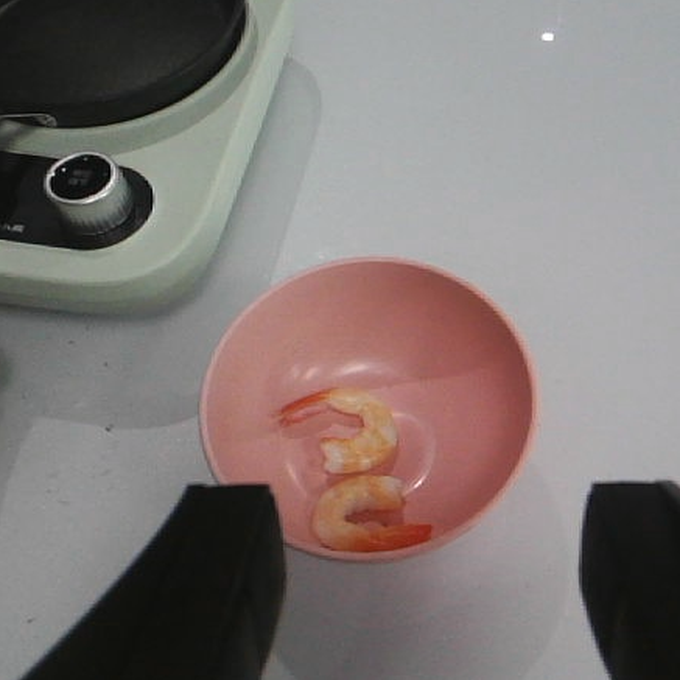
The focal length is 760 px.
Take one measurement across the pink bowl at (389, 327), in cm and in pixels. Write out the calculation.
Physical span ~ 13.0 cm
Edges: (257, 302), (485, 510)
Span in pixels = sqrt((485 - 257)**2 + (510 - 302)**2) = 309 px
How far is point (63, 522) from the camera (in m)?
0.339
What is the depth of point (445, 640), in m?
0.314
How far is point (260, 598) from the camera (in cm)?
9.9
